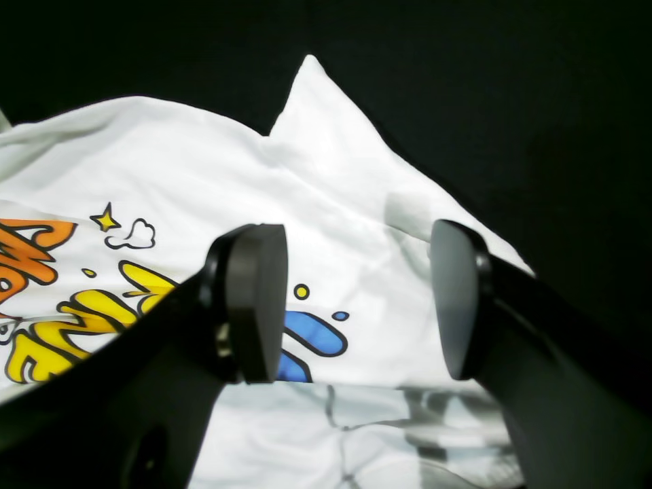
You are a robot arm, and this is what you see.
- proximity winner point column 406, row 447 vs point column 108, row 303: Point column 406, row 447.
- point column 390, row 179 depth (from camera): 0.239 m.
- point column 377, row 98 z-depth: 0.249 m.
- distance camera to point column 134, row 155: 0.287 m.
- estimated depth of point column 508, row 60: 0.228 m.
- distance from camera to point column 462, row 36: 0.238 m.
